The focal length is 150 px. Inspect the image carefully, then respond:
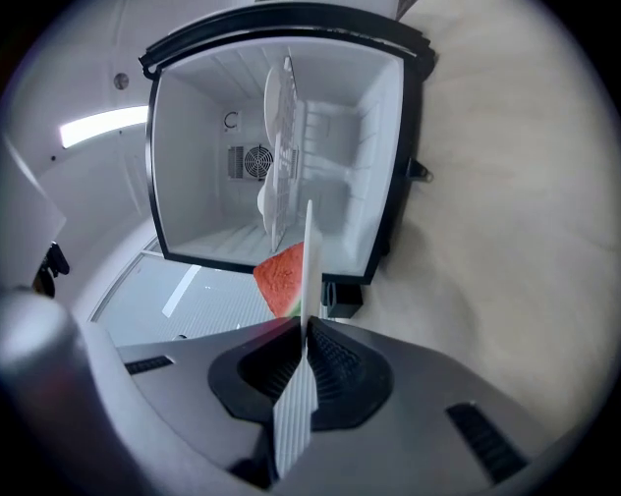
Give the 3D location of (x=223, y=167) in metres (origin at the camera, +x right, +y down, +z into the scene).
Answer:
(-0.254, -0.236, 0.367)

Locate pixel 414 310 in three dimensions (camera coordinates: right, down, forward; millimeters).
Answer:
(159, 97, 192)

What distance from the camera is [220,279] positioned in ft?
2.921

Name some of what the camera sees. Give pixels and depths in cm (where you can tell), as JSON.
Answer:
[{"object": "slice", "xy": [282, 276]}, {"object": "fridge", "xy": [367, 144], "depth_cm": 25.2}]

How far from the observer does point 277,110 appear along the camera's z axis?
0.177 m

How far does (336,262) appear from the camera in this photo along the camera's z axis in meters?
0.289

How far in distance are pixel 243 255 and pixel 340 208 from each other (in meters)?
0.287

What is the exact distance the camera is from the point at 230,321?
2.297ft

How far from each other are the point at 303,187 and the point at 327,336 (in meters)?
0.390

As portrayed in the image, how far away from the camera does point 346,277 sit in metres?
0.267

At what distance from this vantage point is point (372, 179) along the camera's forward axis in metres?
0.238

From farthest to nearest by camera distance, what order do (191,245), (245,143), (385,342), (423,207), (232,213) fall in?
(232,213)
(245,143)
(191,245)
(423,207)
(385,342)

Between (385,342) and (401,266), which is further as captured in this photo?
(401,266)

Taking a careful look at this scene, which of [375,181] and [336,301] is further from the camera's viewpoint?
[336,301]

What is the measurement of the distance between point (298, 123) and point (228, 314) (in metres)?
0.916

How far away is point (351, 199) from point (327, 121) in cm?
22.1

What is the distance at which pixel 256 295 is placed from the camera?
0.841m

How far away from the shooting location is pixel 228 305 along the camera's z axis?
30.14 inches
